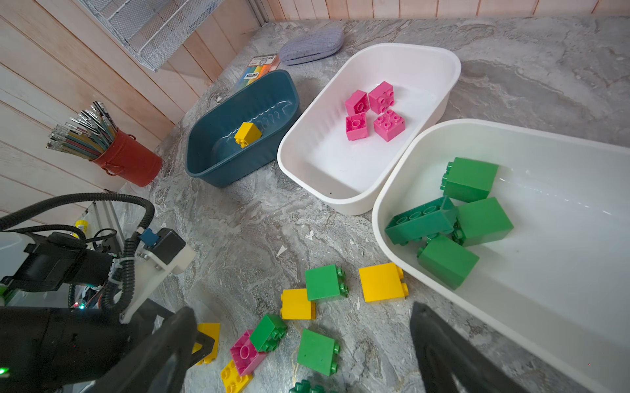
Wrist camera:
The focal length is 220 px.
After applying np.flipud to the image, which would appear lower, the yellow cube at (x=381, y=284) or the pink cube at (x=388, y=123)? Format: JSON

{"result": "the pink cube"}

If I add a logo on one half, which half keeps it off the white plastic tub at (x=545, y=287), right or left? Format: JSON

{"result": "left"}

